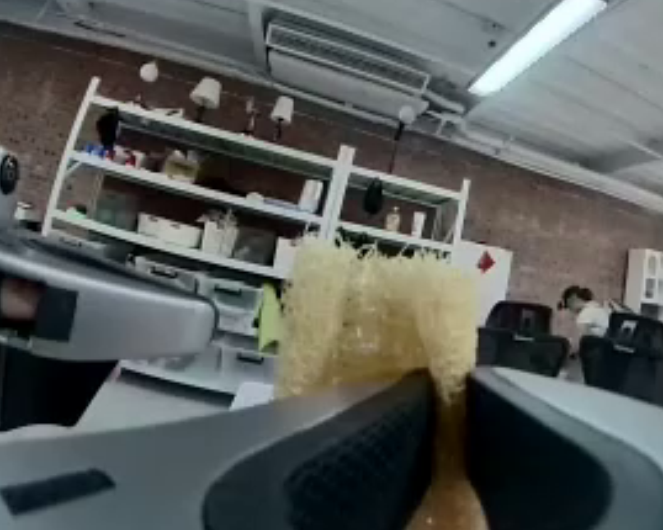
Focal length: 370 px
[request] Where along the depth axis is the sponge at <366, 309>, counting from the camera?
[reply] 0.12 m
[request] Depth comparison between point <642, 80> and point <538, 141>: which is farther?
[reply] point <538, 141>
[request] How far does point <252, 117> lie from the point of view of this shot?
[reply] 2.74 m
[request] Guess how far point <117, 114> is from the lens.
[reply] 2.50 m
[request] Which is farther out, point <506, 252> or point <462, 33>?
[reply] point <506, 252>
